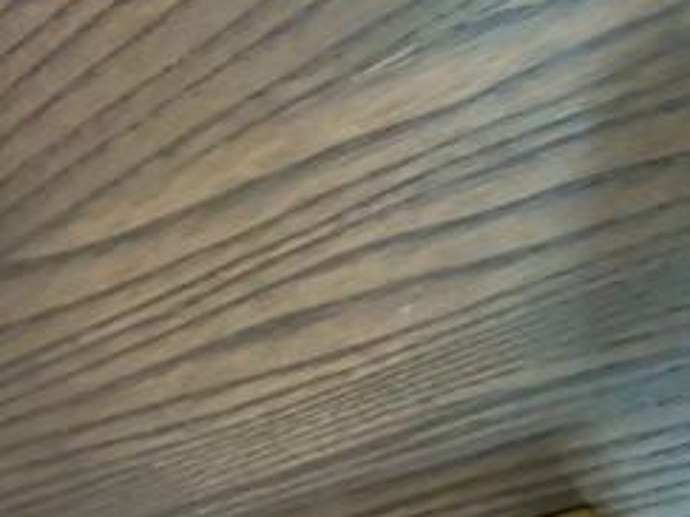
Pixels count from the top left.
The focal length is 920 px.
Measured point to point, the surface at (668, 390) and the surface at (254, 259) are 4 inches apart.
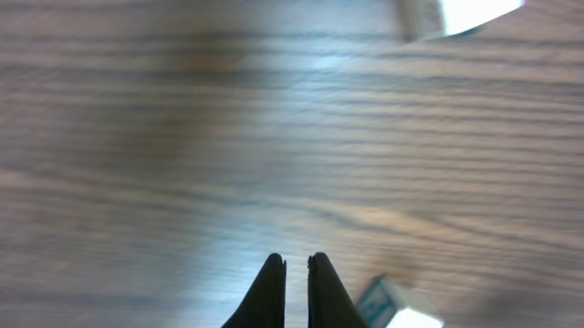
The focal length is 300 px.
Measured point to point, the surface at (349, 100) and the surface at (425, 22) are 2 inches apart.
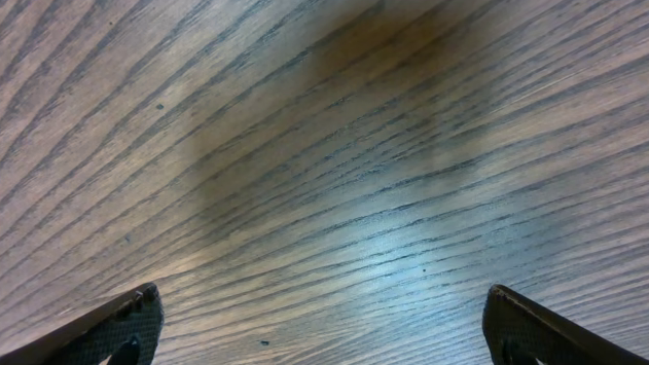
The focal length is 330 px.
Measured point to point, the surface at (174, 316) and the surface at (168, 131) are 4 inches apart.
